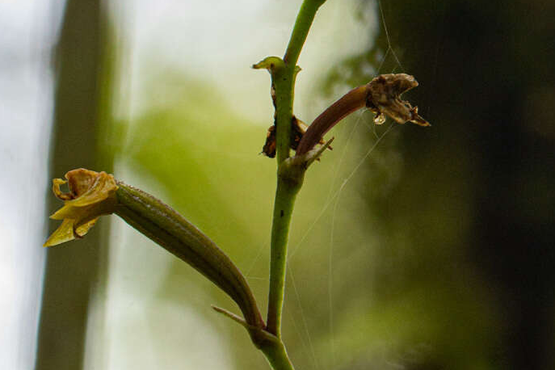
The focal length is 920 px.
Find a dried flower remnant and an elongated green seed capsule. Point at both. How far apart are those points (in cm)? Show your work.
Dried flower remnant: at (370, 99), depth ≈ 14.4 cm
Elongated green seed capsule: at (153, 226), depth ≈ 14.4 cm
Offset across the image ≈ 3.9 cm
Depth offset = 14.4 − 14.4 = 0.0 cm
Straight-line distance = √(offset across the image² + depth offset²) = √(3.9² + 0.0²) = 3.9 cm
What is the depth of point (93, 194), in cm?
14.1
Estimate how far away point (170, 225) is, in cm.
14.4
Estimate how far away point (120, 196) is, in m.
0.144
